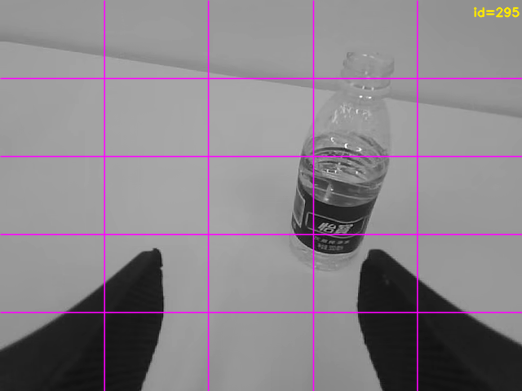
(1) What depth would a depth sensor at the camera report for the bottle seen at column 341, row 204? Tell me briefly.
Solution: About 27.4 cm.
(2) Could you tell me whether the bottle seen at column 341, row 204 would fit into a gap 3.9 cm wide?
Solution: No.
